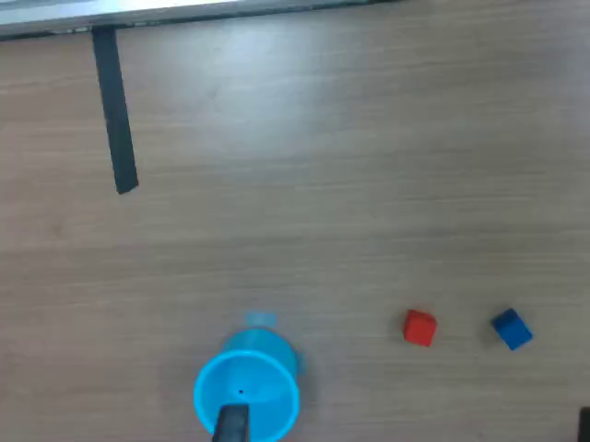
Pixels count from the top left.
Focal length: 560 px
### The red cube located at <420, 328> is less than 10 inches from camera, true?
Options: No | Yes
No

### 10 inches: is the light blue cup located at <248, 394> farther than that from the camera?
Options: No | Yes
Yes

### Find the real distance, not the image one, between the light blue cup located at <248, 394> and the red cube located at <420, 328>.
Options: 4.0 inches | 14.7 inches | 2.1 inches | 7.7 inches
7.7 inches

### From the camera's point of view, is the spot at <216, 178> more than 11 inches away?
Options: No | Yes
Yes

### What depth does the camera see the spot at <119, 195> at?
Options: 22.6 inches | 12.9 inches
22.6 inches

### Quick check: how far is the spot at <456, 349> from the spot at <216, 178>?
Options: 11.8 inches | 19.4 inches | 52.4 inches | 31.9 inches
11.8 inches

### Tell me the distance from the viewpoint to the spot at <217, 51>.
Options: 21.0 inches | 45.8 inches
21.0 inches

